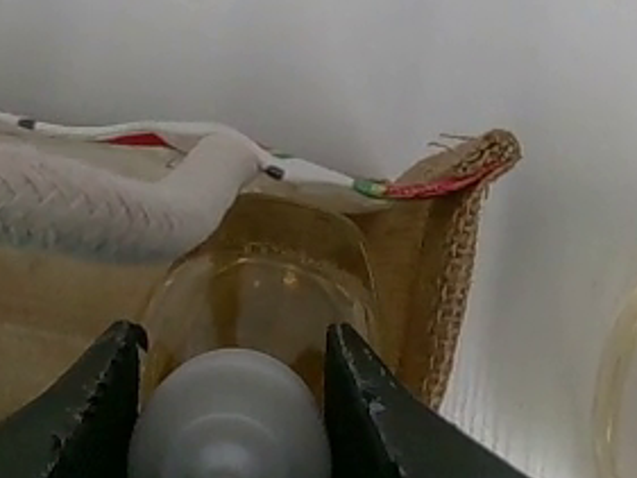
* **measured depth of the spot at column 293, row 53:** 0.311 m
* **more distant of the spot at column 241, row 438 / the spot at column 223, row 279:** the spot at column 223, row 279
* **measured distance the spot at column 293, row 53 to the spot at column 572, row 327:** 0.136 m
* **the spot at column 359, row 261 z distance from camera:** 0.161 m
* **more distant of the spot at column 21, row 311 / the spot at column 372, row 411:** the spot at column 21, row 311
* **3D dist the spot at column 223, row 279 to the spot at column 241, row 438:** 0.042 m
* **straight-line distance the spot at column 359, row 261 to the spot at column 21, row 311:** 0.172 m
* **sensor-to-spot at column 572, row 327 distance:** 0.314 m
